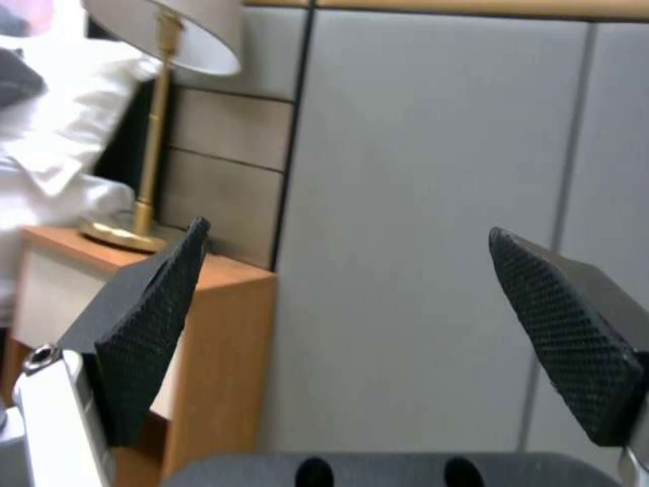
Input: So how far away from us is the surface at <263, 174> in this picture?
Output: 30.6 inches.
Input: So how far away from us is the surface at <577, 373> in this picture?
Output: 3.2 inches.
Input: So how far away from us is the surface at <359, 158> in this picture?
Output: 27.8 inches.
